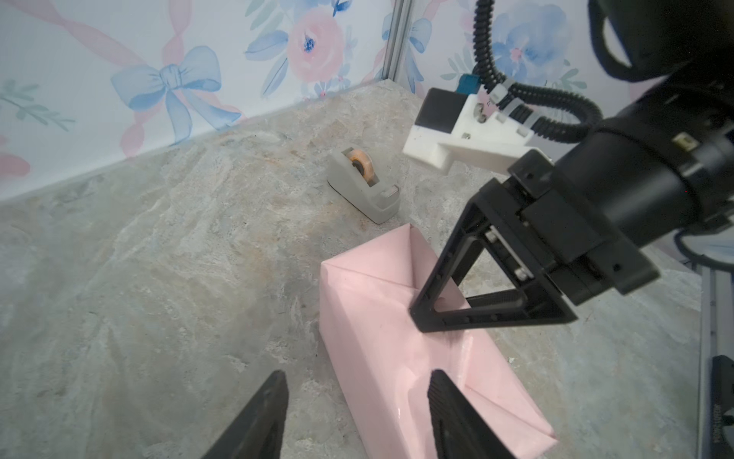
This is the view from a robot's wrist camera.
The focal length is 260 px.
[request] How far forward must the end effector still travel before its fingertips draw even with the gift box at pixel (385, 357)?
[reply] ~4 cm.
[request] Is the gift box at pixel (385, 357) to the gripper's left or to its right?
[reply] Right.
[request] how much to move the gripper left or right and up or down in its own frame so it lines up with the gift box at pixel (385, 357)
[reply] Right: 1 cm, down: 4 cm.
